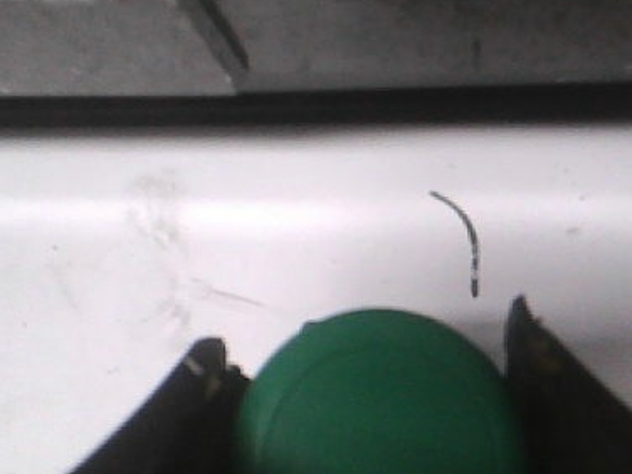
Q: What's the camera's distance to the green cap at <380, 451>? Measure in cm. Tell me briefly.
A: 8.2 cm, roughly.
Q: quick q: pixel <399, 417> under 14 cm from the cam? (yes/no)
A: yes
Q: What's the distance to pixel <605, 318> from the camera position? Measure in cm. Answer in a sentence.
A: It's about 19.2 cm away.
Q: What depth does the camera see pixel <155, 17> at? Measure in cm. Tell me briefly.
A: Looks like 12.7 cm.
